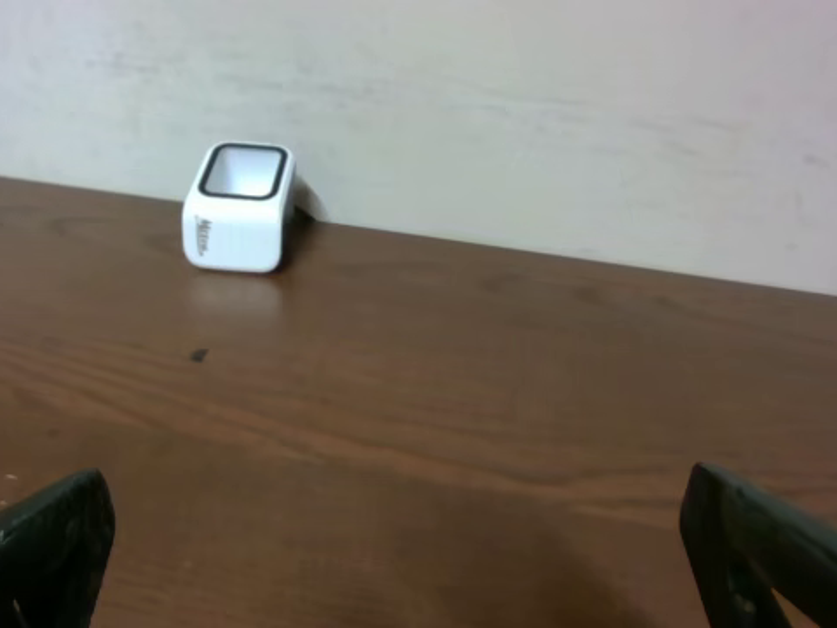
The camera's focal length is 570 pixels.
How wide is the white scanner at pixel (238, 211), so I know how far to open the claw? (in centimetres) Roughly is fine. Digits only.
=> 9
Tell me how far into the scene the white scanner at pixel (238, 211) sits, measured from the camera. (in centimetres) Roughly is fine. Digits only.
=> 48
